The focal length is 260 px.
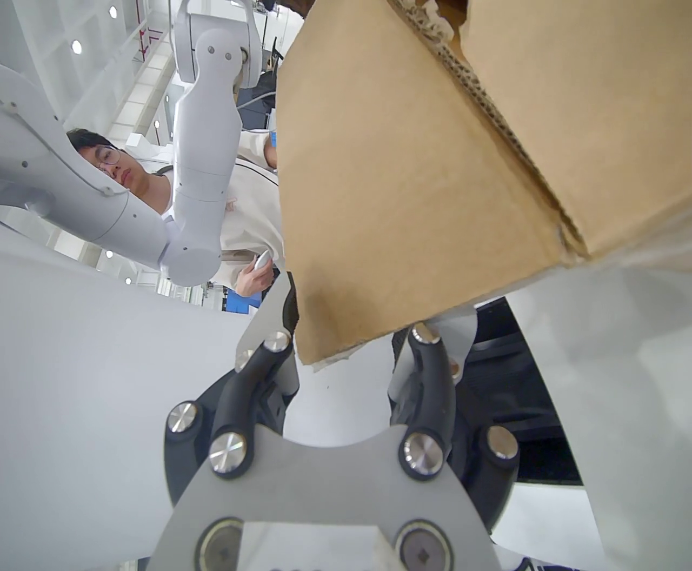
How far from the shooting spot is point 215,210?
1.405 ft

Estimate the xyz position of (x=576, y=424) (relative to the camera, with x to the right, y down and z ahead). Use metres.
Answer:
(0.178, 0.106, 0.169)

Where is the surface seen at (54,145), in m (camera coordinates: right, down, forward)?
(-0.307, -0.146, 0.264)

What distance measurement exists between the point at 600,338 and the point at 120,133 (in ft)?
25.685

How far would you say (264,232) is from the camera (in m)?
0.954

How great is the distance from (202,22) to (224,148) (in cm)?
14.2

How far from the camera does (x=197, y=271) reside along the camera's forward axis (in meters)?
0.465

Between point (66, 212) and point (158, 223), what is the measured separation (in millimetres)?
115

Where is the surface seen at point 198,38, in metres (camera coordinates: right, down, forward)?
(-0.150, -0.271, 0.274)

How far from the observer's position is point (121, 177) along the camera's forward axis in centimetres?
75.9

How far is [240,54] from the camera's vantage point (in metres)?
0.299

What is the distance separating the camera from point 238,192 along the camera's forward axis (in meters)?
0.917

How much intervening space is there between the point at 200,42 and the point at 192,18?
36mm

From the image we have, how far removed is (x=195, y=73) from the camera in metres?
0.302

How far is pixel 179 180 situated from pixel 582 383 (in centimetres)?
50.7

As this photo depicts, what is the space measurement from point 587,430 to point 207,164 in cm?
49.6

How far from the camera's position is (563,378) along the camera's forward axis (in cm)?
18.6

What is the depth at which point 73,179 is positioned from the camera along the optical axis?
0.955ft
